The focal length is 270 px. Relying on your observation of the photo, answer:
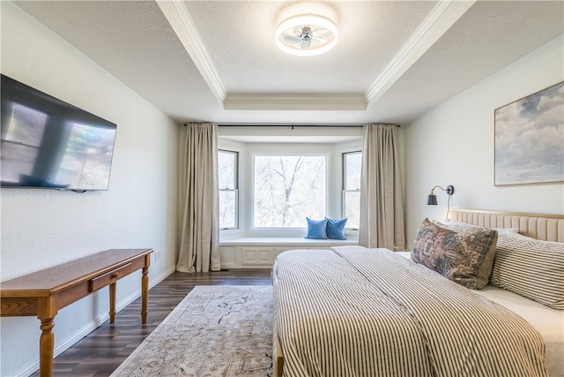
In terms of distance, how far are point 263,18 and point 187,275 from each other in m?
3.59

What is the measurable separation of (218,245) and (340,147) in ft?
9.41

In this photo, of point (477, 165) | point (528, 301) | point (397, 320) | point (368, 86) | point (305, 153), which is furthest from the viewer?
point (305, 153)

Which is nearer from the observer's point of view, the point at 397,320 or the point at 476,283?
the point at 397,320

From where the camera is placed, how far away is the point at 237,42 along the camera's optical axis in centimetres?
244

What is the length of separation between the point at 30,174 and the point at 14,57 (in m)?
0.75

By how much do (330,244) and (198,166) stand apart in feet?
8.50

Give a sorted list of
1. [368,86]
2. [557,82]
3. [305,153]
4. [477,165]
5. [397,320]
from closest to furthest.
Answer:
1. [397,320]
2. [557,82]
3. [477,165]
4. [368,86]
5. [305,153]

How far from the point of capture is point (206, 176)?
4.38 meters

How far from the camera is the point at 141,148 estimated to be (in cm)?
329

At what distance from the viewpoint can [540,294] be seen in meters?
1.56

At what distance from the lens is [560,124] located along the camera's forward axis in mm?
1958

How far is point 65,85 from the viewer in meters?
2.12

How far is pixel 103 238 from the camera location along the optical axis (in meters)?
2.58

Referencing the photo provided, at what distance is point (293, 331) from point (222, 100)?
3138mm

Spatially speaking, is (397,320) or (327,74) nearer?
(397,320)

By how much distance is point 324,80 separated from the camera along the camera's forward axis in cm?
324

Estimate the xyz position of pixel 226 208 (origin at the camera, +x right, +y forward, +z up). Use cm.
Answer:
(-105, 497, -38)

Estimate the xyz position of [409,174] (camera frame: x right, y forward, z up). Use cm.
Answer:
(210, 436, 23)

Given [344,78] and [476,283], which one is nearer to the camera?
[476,283]

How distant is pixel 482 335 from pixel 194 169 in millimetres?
4071

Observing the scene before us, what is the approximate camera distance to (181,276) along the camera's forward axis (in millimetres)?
4035

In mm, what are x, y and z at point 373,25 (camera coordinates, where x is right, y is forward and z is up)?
(751, 2182, 1341)
